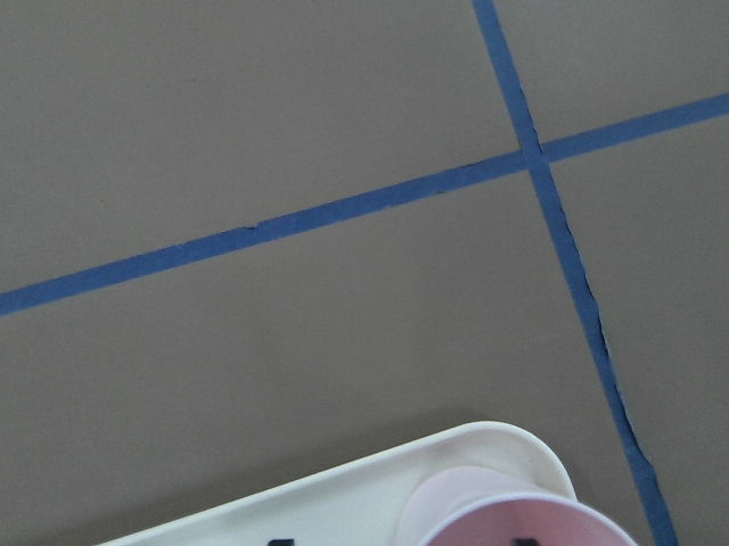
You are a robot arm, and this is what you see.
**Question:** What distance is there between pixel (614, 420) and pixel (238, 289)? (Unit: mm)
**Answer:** About 175 mm.

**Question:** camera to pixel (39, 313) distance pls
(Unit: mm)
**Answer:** About 234 mm.

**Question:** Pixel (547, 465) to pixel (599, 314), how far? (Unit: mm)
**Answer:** About 70 mm.

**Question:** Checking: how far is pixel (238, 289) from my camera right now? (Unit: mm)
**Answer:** About 236 mm.

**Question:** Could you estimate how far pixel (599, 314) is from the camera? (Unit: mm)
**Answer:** About 236 mm.

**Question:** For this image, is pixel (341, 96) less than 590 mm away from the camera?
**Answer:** Yes.

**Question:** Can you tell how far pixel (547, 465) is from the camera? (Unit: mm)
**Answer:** About 220 mm.

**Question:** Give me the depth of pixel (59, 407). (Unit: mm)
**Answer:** About 229 mm.

